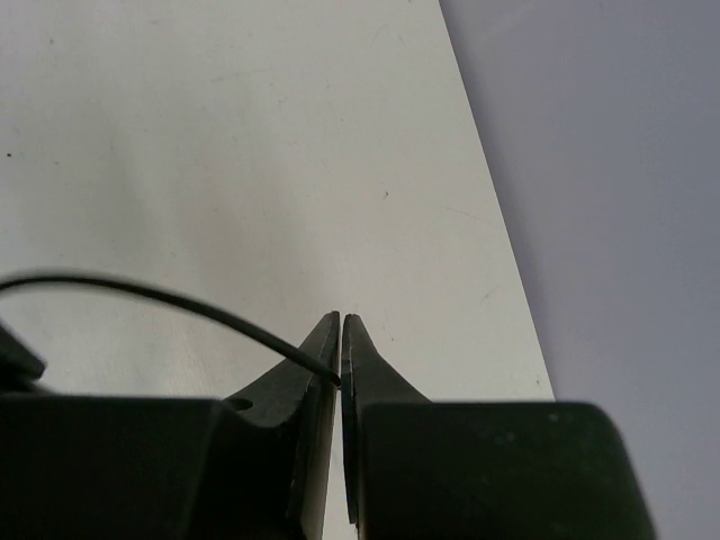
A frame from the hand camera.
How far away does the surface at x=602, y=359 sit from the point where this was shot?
500 millimetres
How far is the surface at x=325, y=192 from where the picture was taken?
429 millimetres
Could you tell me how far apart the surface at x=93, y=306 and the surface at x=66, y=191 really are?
87 millimetres
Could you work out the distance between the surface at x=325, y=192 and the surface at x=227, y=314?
152 millimetres
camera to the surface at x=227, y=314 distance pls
358 millimetres
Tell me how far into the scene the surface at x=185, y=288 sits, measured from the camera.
351 millimetres
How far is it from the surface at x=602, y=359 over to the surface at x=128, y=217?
503 millimetres
